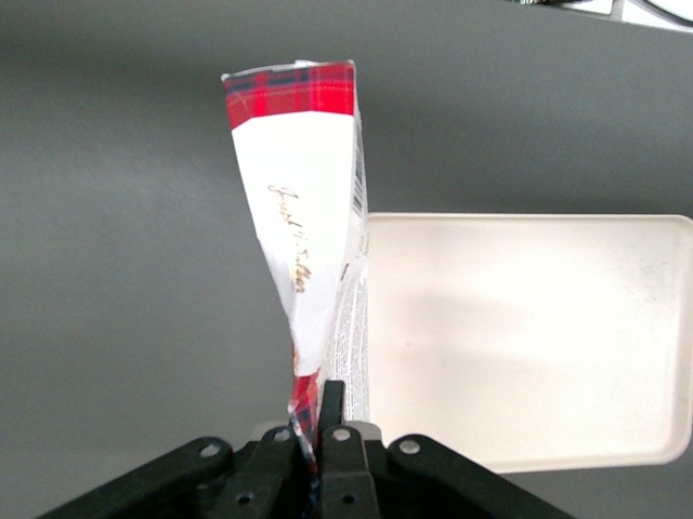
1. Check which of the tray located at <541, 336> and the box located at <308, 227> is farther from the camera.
The tray
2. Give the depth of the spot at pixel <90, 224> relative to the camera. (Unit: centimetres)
37.1 centimetres
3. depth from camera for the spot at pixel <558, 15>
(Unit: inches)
15.6 inches
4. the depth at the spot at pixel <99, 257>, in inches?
14.7 inches
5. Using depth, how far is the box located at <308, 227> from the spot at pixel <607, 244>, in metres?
0.406 metres
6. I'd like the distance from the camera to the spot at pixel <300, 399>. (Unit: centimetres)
12.6 centimetres
